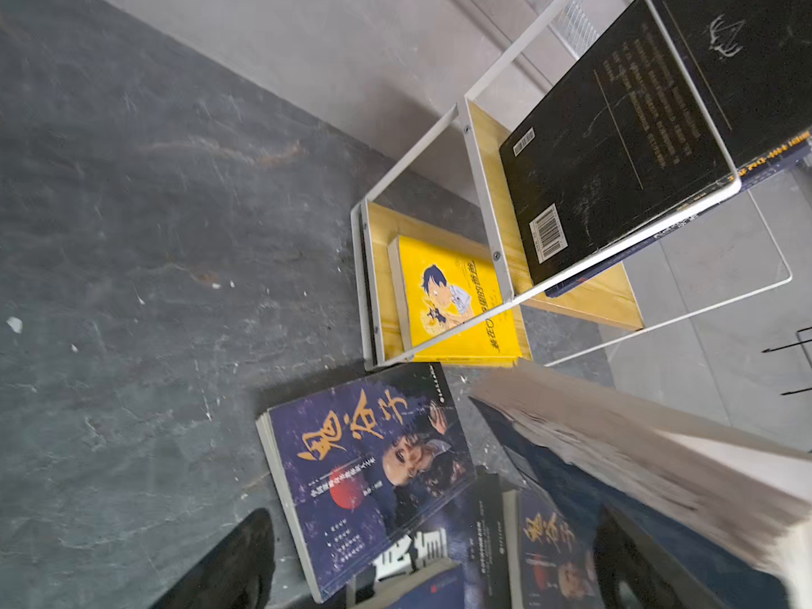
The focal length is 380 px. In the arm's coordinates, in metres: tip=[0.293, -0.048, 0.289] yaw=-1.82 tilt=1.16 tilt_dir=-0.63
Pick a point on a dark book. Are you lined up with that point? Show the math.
Dark book: at (471, 538)
Where the gripper would land if lowered straight down: (191, 557)
Error right in the picture ~ 0.277 m
Error up in the picture ~ 0.019 m
Picture right, in the arm's axes = (cos(yaw), sin(yaw)) = (cos(-1.82), sin(-1.82)) = (-0.247, -0.969)
Picture up, in the arm's axes = (-sin(yaw), cos(yaw)) = (0.969, -0.247)
Move = error right * picture right + error up * picture up = 0.277 * (-0.247, -0.969) + 0.019 * (0.969, -0.247) = (-0.050, -0.273) m
Goal = tip + move = (0.293, -0.048) + (-0.050, -0.273) = (0.243, -0.321) m
Length of the move = sqrt((-0.050)**2 + (-0.273)**2) = 0.278 m
Lined up (within 0.02 m)? 0.278 >= 0.02, so no
